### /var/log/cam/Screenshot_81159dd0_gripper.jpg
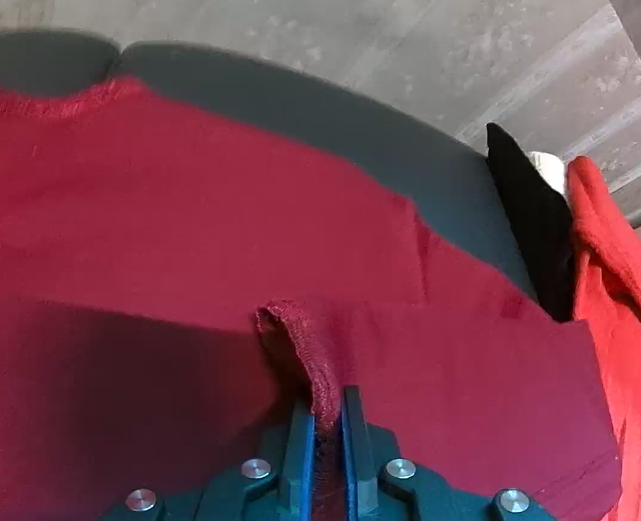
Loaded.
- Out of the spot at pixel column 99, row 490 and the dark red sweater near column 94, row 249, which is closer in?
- The spot at pixel column 99, row 490 is nearer.
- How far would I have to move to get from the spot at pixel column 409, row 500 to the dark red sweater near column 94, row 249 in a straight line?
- The distance is about 133 millimeters.
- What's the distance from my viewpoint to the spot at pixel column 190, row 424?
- About 109 millimeters.
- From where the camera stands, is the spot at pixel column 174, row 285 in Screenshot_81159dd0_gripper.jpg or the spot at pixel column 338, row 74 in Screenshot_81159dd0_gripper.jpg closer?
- The spot at pixel column 174, row 285 in Screenshot_81159dd0_gripper.jpg, it seems.
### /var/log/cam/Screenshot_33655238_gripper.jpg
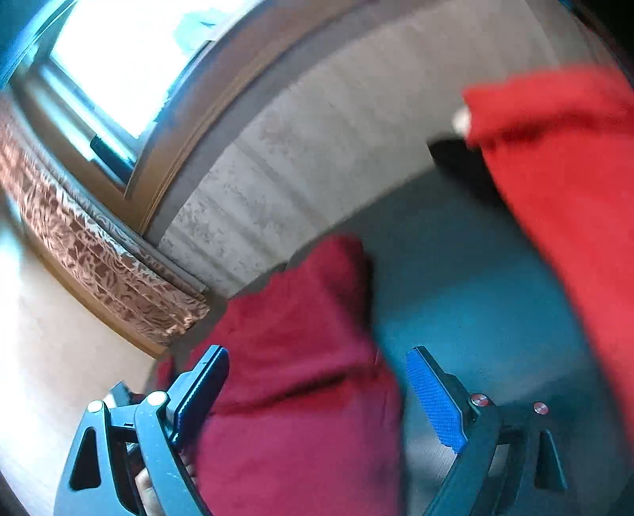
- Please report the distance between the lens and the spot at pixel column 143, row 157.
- I'd estimate 486 millimeters.
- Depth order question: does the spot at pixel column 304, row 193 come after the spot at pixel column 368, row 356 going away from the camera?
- yes
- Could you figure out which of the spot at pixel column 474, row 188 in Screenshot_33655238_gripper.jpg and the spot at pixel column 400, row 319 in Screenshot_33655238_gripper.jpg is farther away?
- Looks like the spot at pixel column 474, row 188 in Screenshot_33655238_gripper.jpg.
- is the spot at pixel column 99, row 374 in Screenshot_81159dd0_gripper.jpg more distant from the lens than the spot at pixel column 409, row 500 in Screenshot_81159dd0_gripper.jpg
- yes
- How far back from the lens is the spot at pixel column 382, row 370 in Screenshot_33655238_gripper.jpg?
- The depth is 182 millimeters.
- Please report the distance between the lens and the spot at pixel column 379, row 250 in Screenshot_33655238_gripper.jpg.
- Its depth is about 308 millimeters.
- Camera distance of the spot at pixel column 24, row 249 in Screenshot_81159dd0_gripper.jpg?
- Around 108 millimeters.
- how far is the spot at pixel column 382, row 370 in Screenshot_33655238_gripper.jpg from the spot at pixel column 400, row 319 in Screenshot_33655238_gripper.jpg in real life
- approx 53 millimeters
